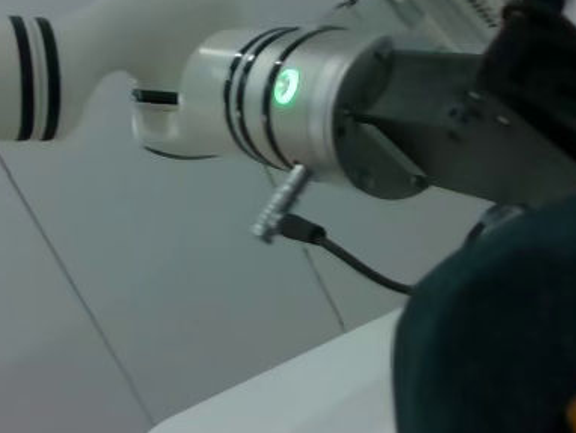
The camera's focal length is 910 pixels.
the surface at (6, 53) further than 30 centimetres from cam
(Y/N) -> Y.
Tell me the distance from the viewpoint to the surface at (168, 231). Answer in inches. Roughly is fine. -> The camera sees the surface at (168, 231) at a depth of 58 inches.
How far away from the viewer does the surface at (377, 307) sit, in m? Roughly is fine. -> The camera is separated from the surface at (377, 307) by 1.53 metres.
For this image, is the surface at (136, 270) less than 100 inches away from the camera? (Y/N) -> Y.
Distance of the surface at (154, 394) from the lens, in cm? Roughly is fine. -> The range from the camera to the surface at (154, 394) is 153 centimetres.
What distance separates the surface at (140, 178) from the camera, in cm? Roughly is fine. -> The surface at (140, 178) is at a depth of 145 centimetres.
